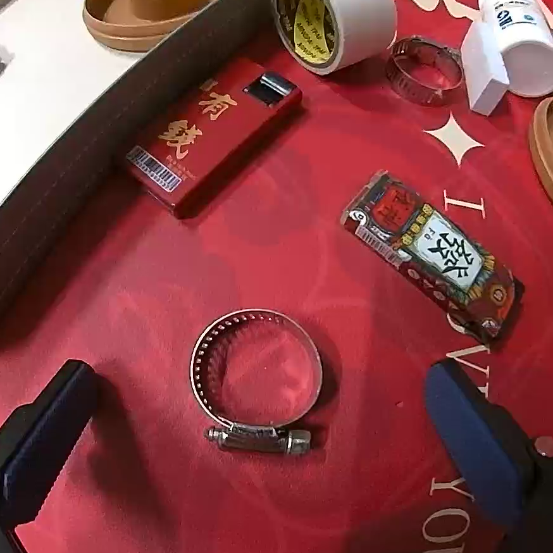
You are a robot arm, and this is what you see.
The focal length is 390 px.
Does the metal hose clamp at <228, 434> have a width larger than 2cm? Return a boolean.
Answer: True
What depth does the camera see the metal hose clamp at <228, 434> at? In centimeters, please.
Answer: 10.2cm.
